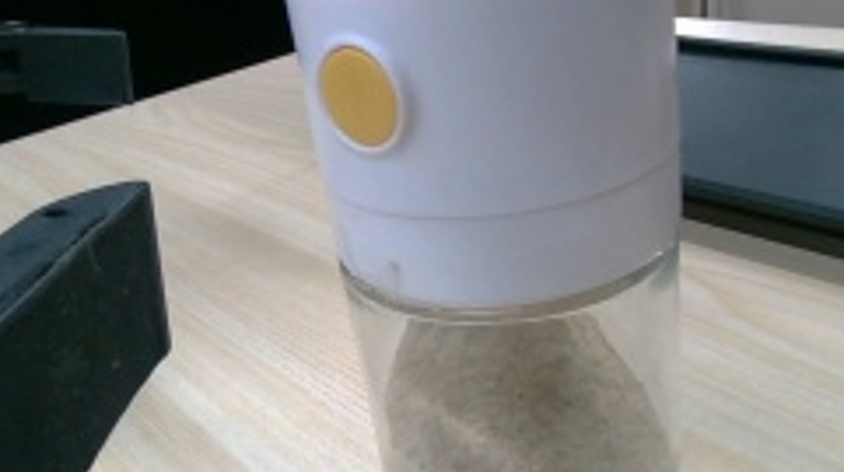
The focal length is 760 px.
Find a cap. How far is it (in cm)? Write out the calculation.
Position in the image: (358, 99)
Edges: (318, 142), (674, 86)
Size in pixels = √((674 - 318)² + (142 - 86)²) = 360 px
True size ≈ 5.4 cm
Distance from the camera = focal length · true size / size in pixels = 760 · 5.4 / 360 = 11.4 cm
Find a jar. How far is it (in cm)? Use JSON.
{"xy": [506, 260], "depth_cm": 10.9}
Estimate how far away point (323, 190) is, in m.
0.365
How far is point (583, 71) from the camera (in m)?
0.101
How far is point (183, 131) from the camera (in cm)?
48.7
